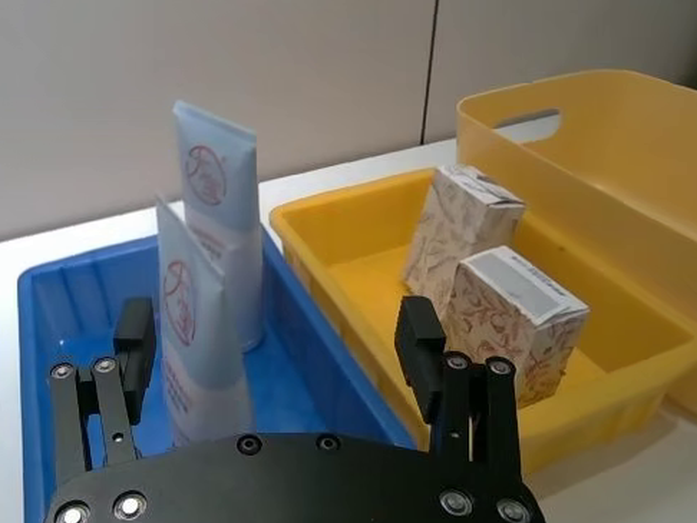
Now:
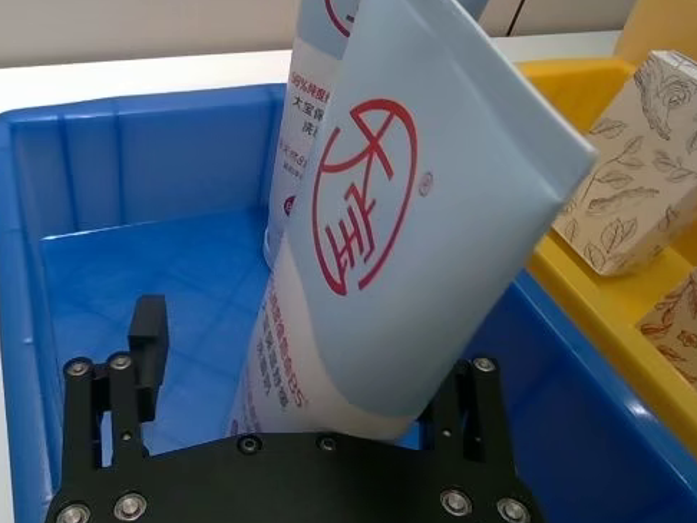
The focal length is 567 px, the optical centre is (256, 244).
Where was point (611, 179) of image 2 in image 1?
[434, 253]
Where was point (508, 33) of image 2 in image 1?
[421, 142]
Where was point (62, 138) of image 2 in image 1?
[63, 278]
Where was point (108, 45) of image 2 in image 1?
[106, 206]
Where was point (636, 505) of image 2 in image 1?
hidden
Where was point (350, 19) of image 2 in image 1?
[202, 193]
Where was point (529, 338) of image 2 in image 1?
[329, 363]
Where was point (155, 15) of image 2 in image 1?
[135, 182]
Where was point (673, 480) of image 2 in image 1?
[382, 428]
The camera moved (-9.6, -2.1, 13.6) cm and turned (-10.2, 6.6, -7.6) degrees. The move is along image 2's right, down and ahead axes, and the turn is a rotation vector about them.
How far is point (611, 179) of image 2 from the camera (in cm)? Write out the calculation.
Match in image 1: (434, 253)
Lens distortion: small
Without the rotation = (434, 253) rotated by (10.2, -6.6, 7.6) degrees = (370, 172)
Disparity in x = 370 - 611 = -241 px
Pixels from centre = 370 - 256 = 114 px
Depth = (focal length · move right - pixels from centre · move ahead) / disparity = (567 · (-9.6) - 114 · 13.6) / (-241) = (-5443.2 - 1550.4) / (-241) = -6993.6 / (-241) = 29.0 cm
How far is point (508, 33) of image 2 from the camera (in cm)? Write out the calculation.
Match in image 1: (421, 142)
Lens distortion: small
Without the rotation = (421, 142) rotated by (10.2, -6.6, 7.6) degrees = (377, 57)
Disparity in x = 377 - 508 = -131 px
Pixels from centre = 377 - 256 = 121 px
Depth = (focal length · move right - pixels from centre · move ahead) / disparity = (567 · (-9.6) - 121 · 13.6) / (-131) = (-5443.2 - 1645.6) / (-131) = -7088.8 / (-131) = 54.1 cm
